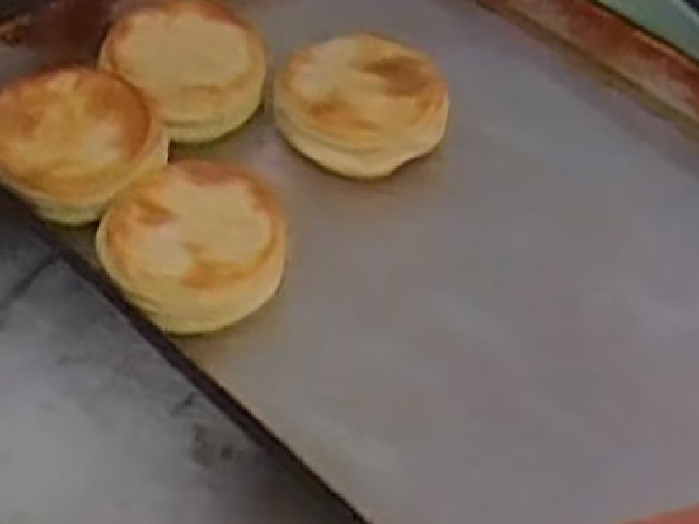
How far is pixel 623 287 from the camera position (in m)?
0.827

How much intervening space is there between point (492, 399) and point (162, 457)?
0.645ft

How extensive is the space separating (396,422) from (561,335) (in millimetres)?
138

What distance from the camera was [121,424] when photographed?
31.02 inches

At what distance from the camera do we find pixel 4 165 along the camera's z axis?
2.634 ft

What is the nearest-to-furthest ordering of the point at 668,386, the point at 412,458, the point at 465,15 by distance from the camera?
the point at 412,458 < the point at 668,386 < the point at 465,15

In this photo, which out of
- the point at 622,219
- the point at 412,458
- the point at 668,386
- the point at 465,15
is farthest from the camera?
the point at 465,15

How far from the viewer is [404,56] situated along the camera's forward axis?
0.895m

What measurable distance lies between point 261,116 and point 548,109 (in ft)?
0.699

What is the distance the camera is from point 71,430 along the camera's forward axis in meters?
0.785

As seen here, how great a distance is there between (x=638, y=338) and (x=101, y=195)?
34.2 centimetres

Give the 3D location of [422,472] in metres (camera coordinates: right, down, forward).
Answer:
(0.039, 0.111, 0.683)

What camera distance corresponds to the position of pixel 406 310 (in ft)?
2.621

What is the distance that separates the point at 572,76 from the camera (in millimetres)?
947

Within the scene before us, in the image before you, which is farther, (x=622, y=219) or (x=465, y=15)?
(x=465, y=15)

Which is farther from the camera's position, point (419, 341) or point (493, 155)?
point (493, 155)

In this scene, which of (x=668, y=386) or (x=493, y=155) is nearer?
(x=668, y=386)

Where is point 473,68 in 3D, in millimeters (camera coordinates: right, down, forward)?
(97, -150, 998)

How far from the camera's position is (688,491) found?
0.705m

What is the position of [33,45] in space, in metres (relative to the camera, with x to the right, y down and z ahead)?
(-0.216, -0.149, 0.908)

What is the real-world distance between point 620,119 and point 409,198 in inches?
7.14

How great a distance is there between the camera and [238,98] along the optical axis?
0.866 metres

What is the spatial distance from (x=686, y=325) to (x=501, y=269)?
123mm
